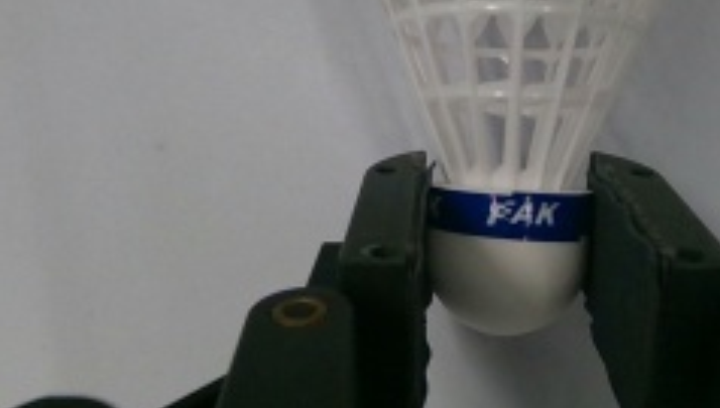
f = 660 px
Operator: Between the point at (31,273) and the shuttlecock at (512,52), what's the distance?
Robot: It comes to 0.113 m.
Operator: Which is nearer to us in this shot, the shuttlecock at (512,52) or the point at (31,273)?
Robot: The shuttlecock at (512,52) is in front.
Operator: I'm trying to tell which is farther from the camera, the point at (58,113) or the point at (664,95).
Robot: The more distant is the point at (58,113).
Operator: What's the depth to the point at (80,219)?
Robot: Depth: 0.142 m.
